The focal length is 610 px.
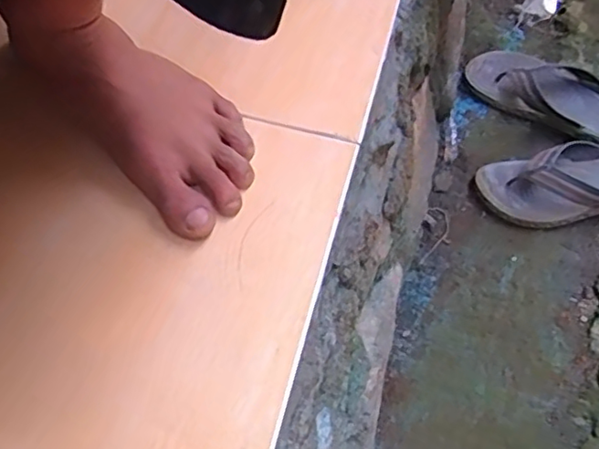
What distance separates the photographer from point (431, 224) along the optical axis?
2.973 feet

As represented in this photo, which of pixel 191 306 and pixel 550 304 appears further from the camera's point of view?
pixel 550 304

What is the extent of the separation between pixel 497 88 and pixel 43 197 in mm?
795

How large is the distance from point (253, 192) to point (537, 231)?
606 mm

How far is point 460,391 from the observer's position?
79.7 centimetres

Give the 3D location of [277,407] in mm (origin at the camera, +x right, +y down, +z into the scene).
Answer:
(-14, 113, 374)

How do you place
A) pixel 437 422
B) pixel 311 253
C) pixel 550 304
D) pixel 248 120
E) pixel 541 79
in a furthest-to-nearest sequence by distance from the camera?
pixel 541 79
pixel 550 304
pixel 437 422
pixel 248 120
pixel 311 253

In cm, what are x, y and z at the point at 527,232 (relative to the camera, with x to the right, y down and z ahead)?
(34.0, 1.2, 90.5)

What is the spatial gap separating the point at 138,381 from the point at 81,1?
9.54 inches

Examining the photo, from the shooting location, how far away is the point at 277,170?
455mm

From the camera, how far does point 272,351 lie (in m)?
0.388

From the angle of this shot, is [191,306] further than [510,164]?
No

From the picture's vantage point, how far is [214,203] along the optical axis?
0.431 metres

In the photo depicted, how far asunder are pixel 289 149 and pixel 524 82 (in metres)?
0.662

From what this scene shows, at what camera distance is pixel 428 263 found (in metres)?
0.887

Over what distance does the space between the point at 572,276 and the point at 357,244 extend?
0.531 meters

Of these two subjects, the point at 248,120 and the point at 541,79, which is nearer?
the point at 248,120

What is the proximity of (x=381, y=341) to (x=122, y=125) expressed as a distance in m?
0.370

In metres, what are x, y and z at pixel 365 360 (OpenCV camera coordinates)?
(0.069, 0.143, 0.632)

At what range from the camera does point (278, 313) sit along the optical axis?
15.76 inches

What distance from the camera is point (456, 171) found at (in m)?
0.961

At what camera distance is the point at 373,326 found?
0.647m

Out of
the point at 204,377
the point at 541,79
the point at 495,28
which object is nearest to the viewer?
the point at 204,377
